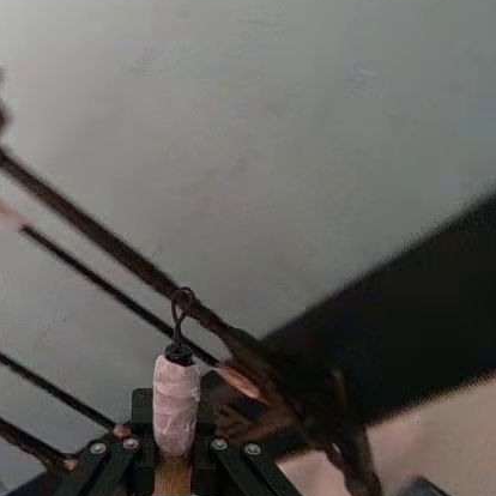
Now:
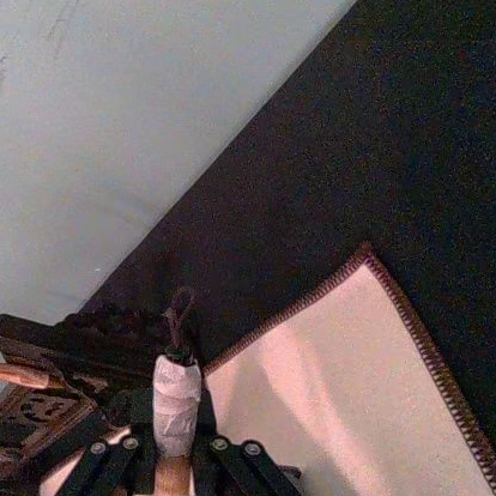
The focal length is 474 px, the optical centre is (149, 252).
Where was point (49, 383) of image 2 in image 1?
[258, 395]
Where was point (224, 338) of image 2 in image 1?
[388, 403]
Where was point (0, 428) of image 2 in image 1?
hidden
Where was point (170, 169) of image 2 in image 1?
[343, 262]
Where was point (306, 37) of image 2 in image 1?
[488, 183]
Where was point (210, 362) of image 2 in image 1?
[371, 418]
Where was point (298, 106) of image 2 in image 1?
[476, 233]
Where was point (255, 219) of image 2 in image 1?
[426, 314]
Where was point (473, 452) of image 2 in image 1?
out of view
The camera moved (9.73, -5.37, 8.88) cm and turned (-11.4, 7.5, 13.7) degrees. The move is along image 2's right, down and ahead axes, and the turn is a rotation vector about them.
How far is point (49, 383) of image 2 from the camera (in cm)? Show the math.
In image 1: (258, 395)
Lens distortion: small
With the camera's turn undone = (258, 395) rotated by (11.4, -7.5, -13.7) degrees = (210, 275)
Disparity in x = 210 − 49 = 161 px
Pixels from centre = 210 − 149 = 61 px
Depth = (focal length × move right − pixels from centre × move ahead) / disparity = (474 × 9.73 − 61 × 8.88) / 161 = (4612.02 − 541.68) / 161 = 4070.34 / 161 = 25.3 cm
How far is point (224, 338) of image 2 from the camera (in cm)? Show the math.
In image 1: (388, 403)
Lens distortion: small
With the camera's turn undone = (388, 403) rotated by (11.4, -7.5, -13.7) degrees = (325, 251)
Disparity in x = 325 − 224 = 101 px
Pixels from centre = 325 − 149 = 176 px
Depth = (focal length × move right − pixels from centre × move ahead) / disparity = (474 × 9.73 − 176 × 8.88) / 101 = (4612.02 − 1562.88) / 101 = 3049.14 / 101 = 30.2 cm
